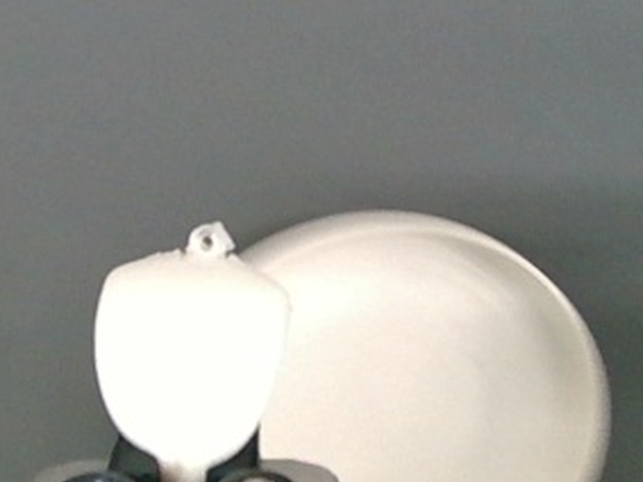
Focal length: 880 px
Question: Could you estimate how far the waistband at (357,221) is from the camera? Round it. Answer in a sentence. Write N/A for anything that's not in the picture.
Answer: N/A

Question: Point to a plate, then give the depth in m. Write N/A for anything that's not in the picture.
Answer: (464,374), 0.42 meters

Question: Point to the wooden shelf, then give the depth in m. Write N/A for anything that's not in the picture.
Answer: N/A

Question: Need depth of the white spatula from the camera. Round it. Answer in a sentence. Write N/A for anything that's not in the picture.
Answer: It's 0.13 meters away.

